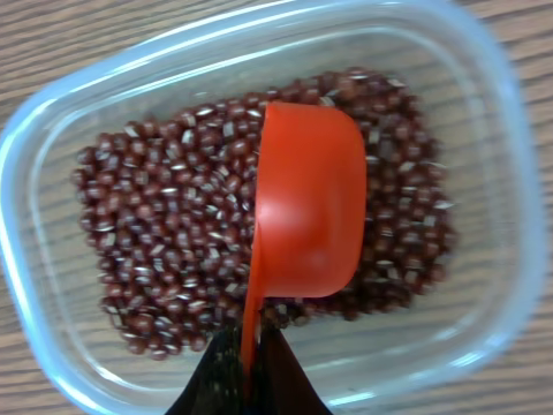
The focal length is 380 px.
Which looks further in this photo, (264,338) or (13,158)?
(13,158)

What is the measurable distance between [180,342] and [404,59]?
0.510 ft

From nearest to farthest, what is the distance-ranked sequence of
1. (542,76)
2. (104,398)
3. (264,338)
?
(264,338) → (542,76) → (104,398)

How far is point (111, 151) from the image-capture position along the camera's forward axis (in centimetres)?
14.0

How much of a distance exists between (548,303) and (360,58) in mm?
144

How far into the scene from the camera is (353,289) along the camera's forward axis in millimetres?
144

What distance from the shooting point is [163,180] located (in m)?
0.141

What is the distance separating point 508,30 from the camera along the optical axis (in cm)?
16.7

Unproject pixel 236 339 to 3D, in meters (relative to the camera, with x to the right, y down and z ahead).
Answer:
(-0.009, 0.029, 0.081)

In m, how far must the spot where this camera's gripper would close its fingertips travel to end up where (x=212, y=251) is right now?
0.053

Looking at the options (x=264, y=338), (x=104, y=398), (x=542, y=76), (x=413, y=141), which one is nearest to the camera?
(x=264, y=338)

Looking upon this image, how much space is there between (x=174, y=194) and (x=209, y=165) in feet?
0.056

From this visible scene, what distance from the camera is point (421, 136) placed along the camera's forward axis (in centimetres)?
13.7

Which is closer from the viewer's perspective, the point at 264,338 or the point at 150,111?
the point at 264,338

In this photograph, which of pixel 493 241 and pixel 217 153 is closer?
pixel 217 153

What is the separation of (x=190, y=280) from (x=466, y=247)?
0.416 feet

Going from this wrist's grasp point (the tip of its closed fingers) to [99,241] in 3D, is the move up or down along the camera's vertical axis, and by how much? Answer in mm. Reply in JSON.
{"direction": "up", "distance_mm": 21}

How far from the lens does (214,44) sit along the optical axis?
0.565 feet

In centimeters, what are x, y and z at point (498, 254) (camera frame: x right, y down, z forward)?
(10.3, 2.2, 17.8)

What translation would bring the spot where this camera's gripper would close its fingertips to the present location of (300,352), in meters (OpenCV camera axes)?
(0.016, 0.038, 0.092)

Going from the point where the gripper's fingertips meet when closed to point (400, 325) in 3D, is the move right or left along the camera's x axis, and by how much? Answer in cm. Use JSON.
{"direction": "right", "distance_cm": 6.5}

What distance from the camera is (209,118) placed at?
0.463 ft

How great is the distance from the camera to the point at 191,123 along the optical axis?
140 mm

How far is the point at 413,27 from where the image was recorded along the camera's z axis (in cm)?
16.8

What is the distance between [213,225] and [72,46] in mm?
119

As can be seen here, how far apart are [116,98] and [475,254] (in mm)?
186

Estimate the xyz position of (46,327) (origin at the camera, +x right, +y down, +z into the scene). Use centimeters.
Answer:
(-12.2, 6.4, 19.1)
